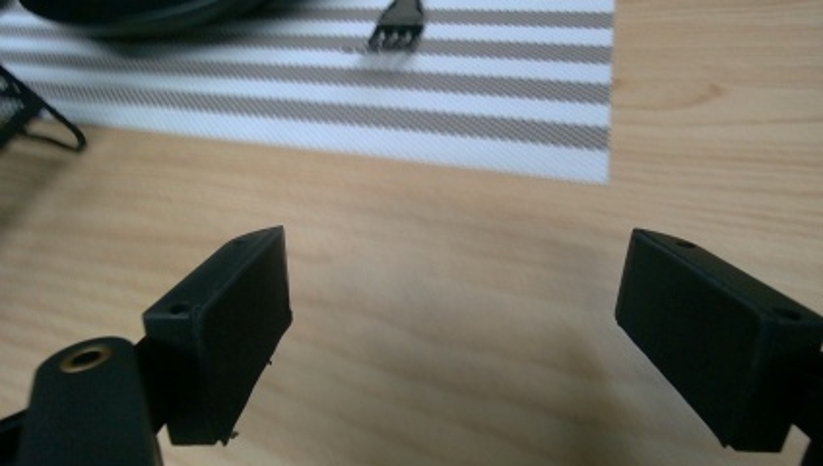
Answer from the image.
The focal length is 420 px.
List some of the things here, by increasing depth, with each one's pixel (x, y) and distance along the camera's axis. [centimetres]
striped placemat: [513, 86]; 17.0 cm
black fork: [400, 26]; 19.7 cm

